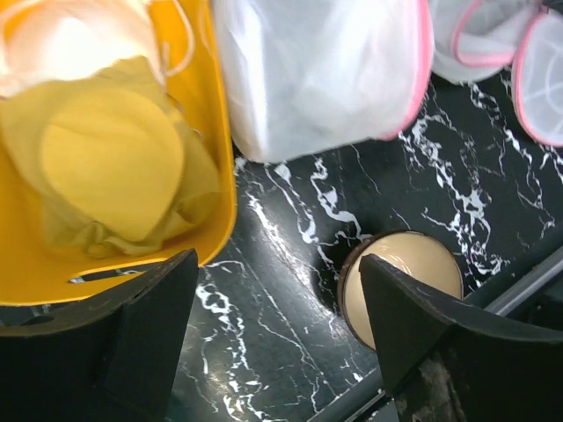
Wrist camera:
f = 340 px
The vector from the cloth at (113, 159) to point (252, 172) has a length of 138 mm.
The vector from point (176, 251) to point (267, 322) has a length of 137 mm.
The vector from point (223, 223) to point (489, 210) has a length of 342 mm.
